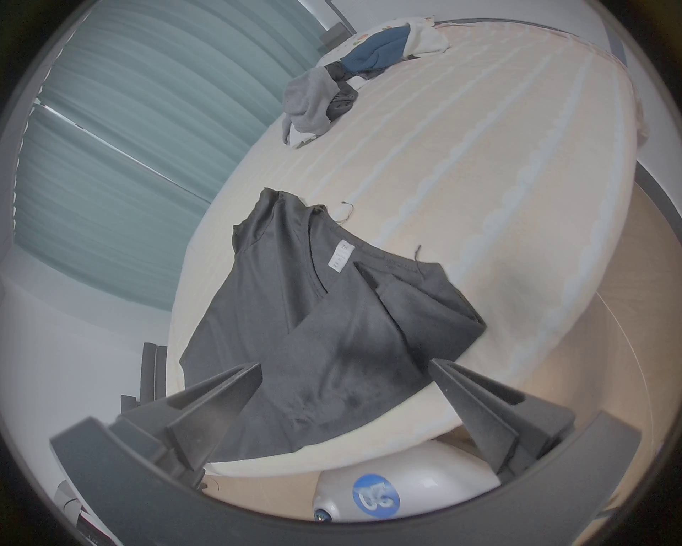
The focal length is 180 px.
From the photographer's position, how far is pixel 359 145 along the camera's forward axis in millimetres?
254

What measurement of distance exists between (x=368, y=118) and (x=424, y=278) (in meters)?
0.32

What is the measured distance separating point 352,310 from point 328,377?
0.06m

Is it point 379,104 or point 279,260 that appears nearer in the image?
point 279,260

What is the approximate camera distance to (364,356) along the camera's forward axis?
0.14 m

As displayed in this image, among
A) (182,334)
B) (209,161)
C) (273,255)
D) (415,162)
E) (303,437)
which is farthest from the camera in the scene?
(209,161)

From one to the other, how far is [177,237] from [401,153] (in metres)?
1.98

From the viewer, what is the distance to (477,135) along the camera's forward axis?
0.14 metres

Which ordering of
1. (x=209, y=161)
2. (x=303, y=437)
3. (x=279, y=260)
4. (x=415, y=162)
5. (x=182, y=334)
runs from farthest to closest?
(x=209, y=161) > (x=182, y=334) > (x=279, y=260) > (x=415, y=162) > (x=303, y=437)

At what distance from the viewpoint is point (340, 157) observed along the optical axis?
10.67 inches

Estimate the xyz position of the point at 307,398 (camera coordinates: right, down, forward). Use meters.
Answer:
(-0.032, 0.118, 0.152)

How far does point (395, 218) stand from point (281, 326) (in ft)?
0.57

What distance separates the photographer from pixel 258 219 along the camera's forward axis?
32.6cm

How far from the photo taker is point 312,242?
0.743 feet

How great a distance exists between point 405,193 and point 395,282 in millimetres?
97

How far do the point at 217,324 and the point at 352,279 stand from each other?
1.030ft

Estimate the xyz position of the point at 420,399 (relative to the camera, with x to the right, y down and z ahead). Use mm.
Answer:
(56, 89, 108)

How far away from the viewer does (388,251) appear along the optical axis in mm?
165

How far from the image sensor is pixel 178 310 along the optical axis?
0.72 meters

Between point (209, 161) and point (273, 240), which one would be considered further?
point (209, 161)

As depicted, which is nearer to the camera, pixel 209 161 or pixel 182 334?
pixel 182 334

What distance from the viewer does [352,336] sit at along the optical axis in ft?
0.49

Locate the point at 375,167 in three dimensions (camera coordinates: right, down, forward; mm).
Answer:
(45, -136, 215)
